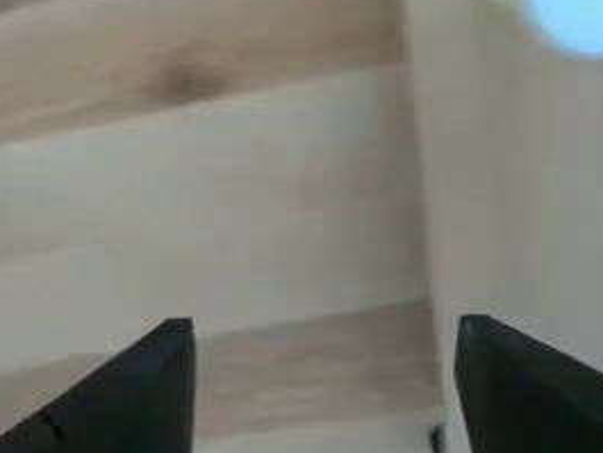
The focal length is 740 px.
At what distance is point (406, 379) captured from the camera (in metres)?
0.286

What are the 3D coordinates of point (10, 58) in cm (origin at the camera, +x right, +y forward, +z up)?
(-10.0, 24.6, 5.8)

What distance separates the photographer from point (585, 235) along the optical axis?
21.4cm

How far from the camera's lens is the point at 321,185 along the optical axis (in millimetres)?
259

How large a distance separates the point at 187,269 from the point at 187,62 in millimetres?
76

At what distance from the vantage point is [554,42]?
13.7 cm

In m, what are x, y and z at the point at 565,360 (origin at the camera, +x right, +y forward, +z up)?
(0.031, 0.090, -0.016)

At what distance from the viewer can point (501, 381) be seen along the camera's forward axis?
9.0cm

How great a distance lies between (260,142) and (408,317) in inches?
3.36

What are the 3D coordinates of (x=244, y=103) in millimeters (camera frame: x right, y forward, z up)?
(-20, 249, 42)

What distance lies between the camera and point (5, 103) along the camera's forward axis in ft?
0.825

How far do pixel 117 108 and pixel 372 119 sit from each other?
0.286ft

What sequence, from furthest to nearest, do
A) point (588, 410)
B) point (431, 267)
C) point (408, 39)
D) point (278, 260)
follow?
1. point (278, 260)
2. point (431, 267)
3. point (408, 39)
4. point (588, 410)

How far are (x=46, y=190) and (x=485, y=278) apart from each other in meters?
0.155

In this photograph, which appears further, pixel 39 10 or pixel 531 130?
pixel 39 10

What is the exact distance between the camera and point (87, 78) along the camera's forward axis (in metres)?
0.248

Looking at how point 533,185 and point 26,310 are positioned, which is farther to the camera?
point 26,310

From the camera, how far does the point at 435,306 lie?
0.224 meters

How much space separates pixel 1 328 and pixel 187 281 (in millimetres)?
78

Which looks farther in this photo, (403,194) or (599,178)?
(403,194)

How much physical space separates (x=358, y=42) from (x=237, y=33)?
40 millimetres

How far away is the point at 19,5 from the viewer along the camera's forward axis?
0.240 meters

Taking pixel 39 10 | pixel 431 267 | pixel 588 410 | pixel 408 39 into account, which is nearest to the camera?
pixel 588 410
